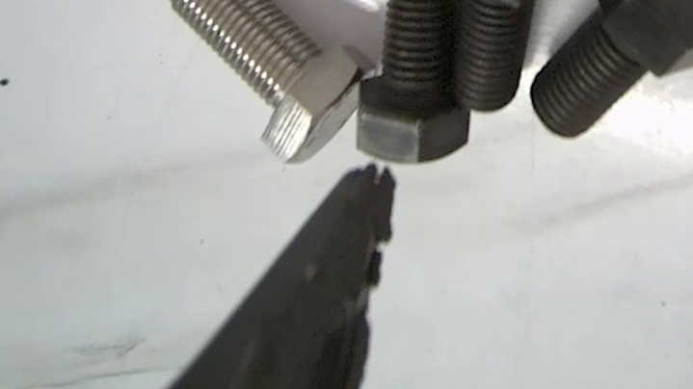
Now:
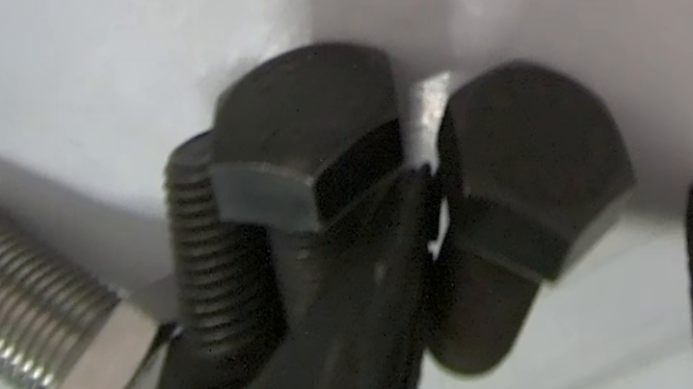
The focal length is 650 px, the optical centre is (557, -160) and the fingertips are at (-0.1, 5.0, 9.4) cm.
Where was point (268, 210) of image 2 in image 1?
out of view
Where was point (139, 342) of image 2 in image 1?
[346, 73]
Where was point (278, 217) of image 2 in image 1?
out of view
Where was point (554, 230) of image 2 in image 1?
[674, 44]
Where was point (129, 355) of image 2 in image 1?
[340, 80]
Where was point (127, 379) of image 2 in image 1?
[336, 95]
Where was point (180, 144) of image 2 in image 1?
out of view
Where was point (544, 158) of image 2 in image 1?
out of view
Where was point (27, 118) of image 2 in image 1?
out of view
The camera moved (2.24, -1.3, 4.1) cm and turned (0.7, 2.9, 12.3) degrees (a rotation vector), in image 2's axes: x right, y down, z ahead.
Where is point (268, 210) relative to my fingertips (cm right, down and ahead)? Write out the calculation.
Match in image 1: out of view, so can't triangulate
Depth ≈ 8.4 cm
Right of the camera ≈ -3.7 cm
Down from the camera ≈ 4.5 cm
From the fingertips = (right, down, depth) - fingertips = (-3.7, 4.5, 8.4) - (-0.1, 5.0, 9.4) = (-3.6, -0.5, -1.0) cm
If I closed now, would that point be between the fingertips? maybe
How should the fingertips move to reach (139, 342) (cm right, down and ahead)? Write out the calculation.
Match in image 1: (346, 73)
Lens distortion: small
With the camera's turn undone = (346, 73) rotated by (-0.7, -2.9, -12.3) degrees = (365, 130)
Parallax in x = 365 - 139 = 226 px
Pixels from centre = 365 - 557 = -192 px
Depth = (focal length * move right - pixels from centre * move ahead) / parallax = (650 * 2.24 - (-192) * 4.1) / 226 = (1456 - (-787.2)) / 226 = 2243.2 / 226 = 9.9 cm
Right of the camera ≈ -6.4 cm
Down from the camera ≈ 7.2 cm
From the fingertips = (right, down, depth) - fingertips = (-6.4, 7.2, 9.9) - (-0.1, 5.0, 9.4) = (-6.3, 2.2, 0.5) cm
If I closed now, would that point be between the fingertips? no
